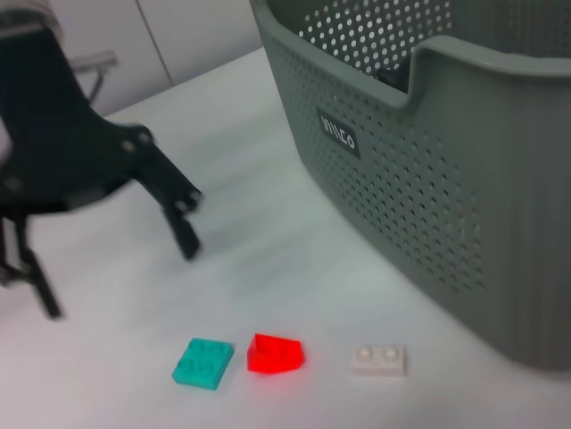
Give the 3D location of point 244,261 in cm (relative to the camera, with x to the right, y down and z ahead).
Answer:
(-3.8, 3.7, 44.4)

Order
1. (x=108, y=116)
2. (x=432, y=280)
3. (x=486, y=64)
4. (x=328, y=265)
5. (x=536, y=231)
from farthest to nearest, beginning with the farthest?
(x=108, y=116)
(x=328, y=265)
(x=432, y=280)
(x=536, y=231)
(x=486, y=64)

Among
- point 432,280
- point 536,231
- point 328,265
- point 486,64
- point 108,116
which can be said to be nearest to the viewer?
point 486,64

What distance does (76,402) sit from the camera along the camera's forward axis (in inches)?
15.04

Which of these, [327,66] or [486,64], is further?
[327,66]

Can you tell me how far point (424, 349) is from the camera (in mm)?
338

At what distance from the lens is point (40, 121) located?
291mm

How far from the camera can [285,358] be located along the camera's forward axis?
0.347 meters

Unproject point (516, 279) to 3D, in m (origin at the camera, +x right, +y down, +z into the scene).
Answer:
(0.106, 0.030, 0.257)

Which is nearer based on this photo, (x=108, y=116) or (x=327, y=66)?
(x=327, y=66)

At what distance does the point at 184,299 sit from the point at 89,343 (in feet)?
0.257

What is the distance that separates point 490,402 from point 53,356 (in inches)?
12.48

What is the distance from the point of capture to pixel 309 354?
35.8 centimetres

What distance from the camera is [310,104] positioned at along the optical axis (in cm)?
38.4

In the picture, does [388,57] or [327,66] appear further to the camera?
[388,57]

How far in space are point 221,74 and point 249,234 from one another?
35.3cm

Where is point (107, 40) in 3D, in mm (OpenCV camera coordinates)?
(-244, -234, 725)

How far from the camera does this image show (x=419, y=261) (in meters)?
0.341

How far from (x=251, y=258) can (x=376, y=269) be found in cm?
10.6

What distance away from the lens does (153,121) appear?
688 mm

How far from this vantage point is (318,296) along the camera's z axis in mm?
394

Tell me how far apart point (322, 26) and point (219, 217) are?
0.199m

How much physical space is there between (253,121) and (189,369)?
333mm
